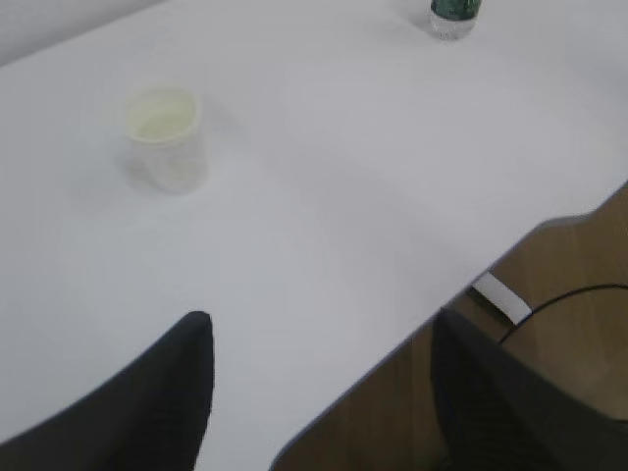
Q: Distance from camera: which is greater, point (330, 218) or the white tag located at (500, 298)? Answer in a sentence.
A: Of point (330, 218) and the white tag located at (500, 298), the more remote from the camera is the white tag located at (500, 298).
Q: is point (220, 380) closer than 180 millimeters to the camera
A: No.
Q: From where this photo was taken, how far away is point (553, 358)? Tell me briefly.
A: Point (553, 358) has a depth from the camera of 1068 millimeters.
